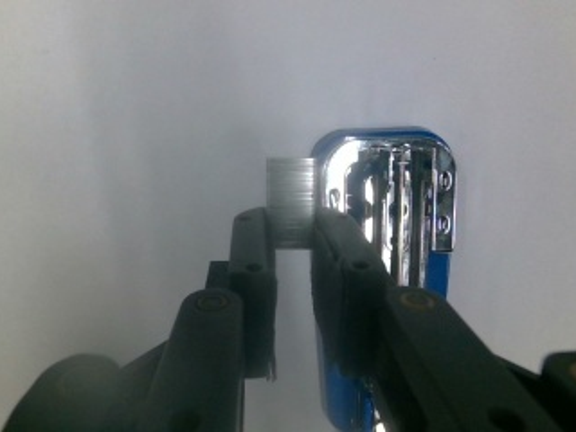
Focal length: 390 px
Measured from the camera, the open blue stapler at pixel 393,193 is 15.4cm away.
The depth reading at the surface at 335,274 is 8.2cm.
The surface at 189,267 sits 17.5cm from the camera.
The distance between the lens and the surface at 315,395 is 18.6cm.
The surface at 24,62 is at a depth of 16.0cm.
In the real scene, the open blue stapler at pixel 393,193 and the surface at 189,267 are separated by 9.3cm, point to point.
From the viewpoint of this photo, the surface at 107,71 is 16.2cm away.
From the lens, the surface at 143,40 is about 16.0cm away.
